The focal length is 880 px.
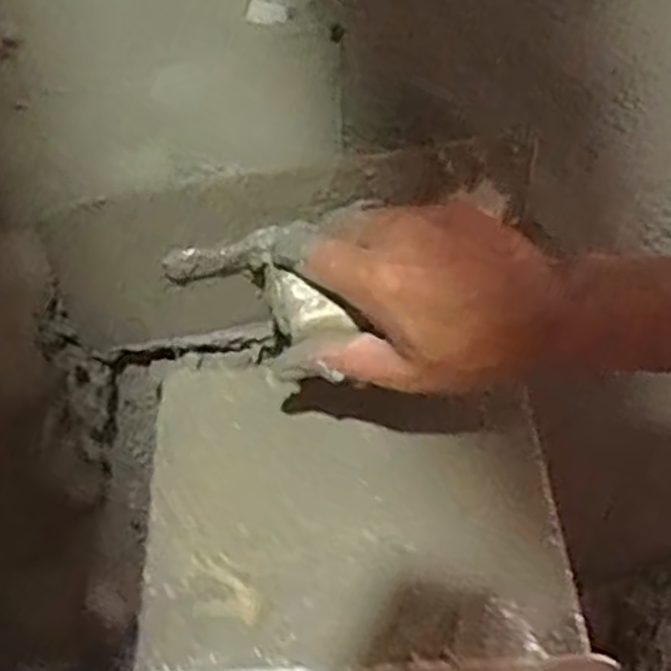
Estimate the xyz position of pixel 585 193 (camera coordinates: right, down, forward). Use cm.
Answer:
(15.5, -8.8, 54.4)

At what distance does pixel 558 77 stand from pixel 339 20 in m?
0.132

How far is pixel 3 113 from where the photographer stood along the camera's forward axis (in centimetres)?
45.7

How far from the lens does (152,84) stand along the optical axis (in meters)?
0.466

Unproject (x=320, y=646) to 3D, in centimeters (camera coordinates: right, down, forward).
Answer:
(-0.7, 14.6, 41.3)

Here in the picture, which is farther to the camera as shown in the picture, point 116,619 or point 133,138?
point 116,619

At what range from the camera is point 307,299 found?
0.447 metres

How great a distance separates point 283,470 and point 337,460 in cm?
3.0

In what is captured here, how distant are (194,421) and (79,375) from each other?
81 millimetres

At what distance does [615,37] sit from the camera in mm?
497

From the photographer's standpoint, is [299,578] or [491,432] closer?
[299,578]

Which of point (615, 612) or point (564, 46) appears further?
point (615, 612)

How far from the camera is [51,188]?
1.535ft

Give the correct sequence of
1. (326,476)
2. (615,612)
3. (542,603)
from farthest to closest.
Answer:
(615,612) > (326,476) > (542,603)

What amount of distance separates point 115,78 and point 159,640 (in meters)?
0.283

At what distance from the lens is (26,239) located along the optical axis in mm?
485

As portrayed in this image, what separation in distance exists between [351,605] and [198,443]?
5.07 inches

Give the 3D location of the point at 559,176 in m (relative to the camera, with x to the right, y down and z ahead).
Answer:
(0.137, -0.097, 0.534)

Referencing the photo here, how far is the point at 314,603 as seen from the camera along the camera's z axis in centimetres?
42.9

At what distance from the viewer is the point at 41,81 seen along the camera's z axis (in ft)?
1.476

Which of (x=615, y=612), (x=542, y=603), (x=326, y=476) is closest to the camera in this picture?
(x=542, y=603)

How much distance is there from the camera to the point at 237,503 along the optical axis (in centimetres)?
46.6

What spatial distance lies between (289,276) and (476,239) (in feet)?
0.323
